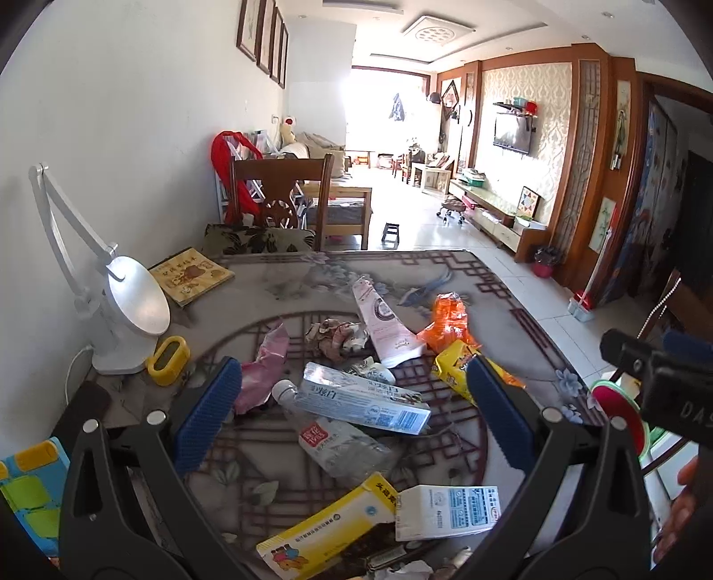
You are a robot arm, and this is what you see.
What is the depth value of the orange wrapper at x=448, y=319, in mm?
419 millimeters
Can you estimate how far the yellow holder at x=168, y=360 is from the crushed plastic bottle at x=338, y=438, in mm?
282 millimeters
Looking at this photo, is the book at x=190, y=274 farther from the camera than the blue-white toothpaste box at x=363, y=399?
yes
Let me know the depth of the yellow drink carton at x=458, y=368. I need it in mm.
346 millimeters
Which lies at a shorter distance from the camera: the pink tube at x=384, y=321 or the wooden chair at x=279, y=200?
the pink tube
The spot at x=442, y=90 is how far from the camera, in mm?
4122 millimeters
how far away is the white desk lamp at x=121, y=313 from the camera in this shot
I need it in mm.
299 millimeters
